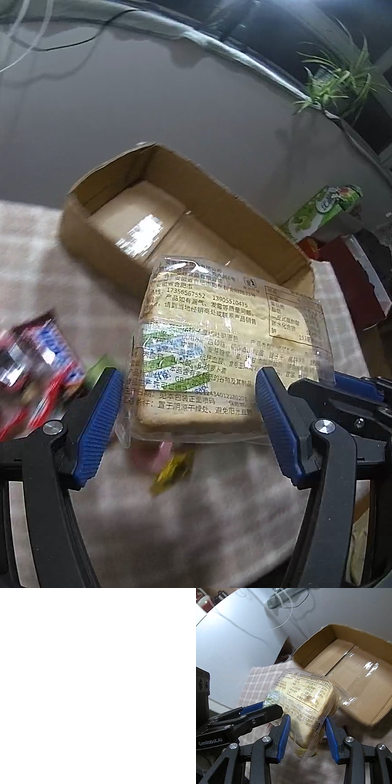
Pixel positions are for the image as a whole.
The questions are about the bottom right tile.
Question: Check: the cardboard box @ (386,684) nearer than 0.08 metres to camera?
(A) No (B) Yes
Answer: A

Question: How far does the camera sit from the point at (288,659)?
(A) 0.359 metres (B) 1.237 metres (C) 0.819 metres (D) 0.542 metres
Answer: C

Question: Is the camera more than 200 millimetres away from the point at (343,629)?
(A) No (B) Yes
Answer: B

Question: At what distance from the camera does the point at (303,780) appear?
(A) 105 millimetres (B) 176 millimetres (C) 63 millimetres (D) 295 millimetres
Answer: B

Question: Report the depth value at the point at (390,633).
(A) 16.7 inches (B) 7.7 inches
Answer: A

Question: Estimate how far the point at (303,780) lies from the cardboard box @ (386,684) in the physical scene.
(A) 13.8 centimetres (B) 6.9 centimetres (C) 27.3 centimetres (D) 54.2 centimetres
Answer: C

